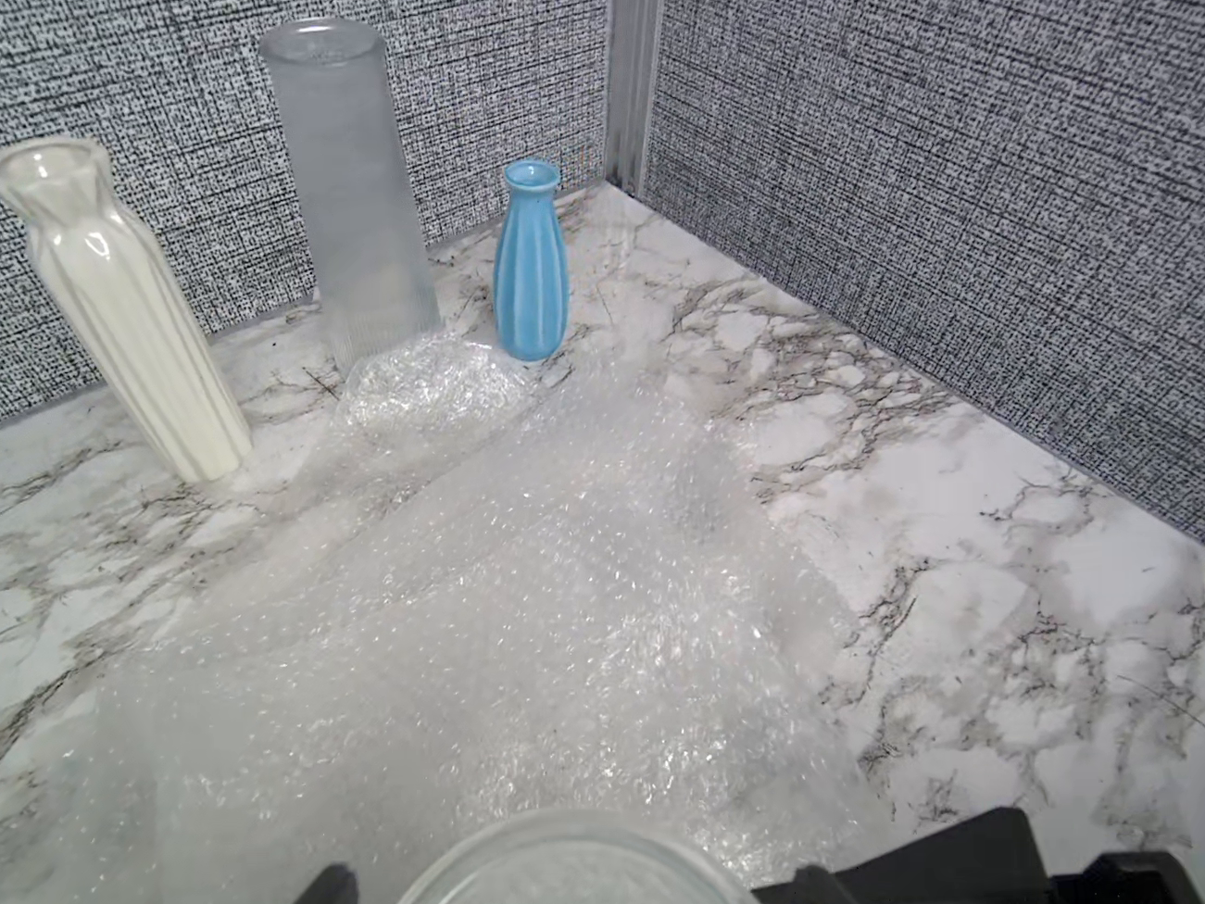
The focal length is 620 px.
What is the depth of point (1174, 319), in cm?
41.5
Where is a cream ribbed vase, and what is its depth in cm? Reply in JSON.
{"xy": [123, 298], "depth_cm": 32.6}
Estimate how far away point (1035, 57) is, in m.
0.407
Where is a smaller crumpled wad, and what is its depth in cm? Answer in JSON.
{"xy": [432, 387], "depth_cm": 46.9}
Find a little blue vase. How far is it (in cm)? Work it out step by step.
Pixel: (529, 266)
Opposite edges: (495, 260), (567, 260)
Span in pixels = 567 - 495 = 72 px
Actual span ≈ 5.2 cm
Depth = focal length * actual span / span in pixels = 620 * 5.2 / 72 = 44.8 cm
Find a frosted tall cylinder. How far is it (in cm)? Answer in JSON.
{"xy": [352, 191], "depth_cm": 39.2}
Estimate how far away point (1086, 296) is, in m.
0.446
